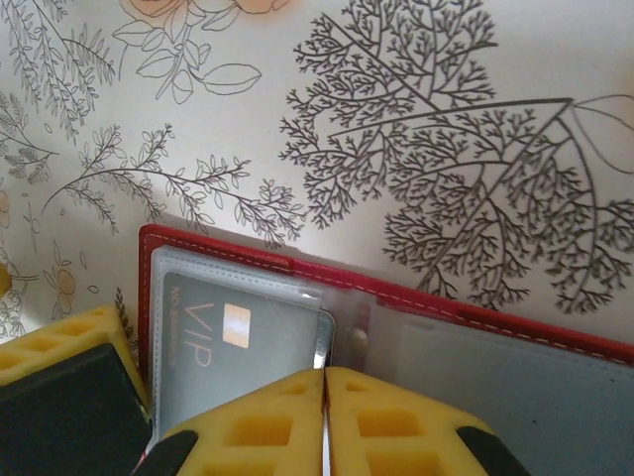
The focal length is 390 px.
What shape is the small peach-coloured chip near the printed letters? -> A rounded square
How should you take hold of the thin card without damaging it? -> Grip it gently by its edges and slide it out without bending it.
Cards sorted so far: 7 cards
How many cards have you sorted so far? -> I have sorted 7 cards so far.
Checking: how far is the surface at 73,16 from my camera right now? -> 13.7 cm
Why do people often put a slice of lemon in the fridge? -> A slice of lemon can help freshen the smell inside the fridge.
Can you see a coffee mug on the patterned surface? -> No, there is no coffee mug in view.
